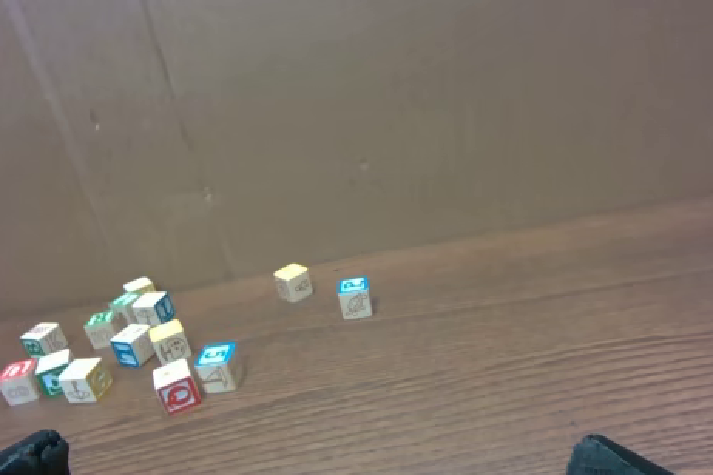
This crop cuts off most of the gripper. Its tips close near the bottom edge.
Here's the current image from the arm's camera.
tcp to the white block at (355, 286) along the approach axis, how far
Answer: 36.3 centimetres
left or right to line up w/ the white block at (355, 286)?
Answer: Right
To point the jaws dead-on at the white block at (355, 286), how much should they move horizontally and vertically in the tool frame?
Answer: 2.0 centimetres to the right, then 13.9 centimetres down
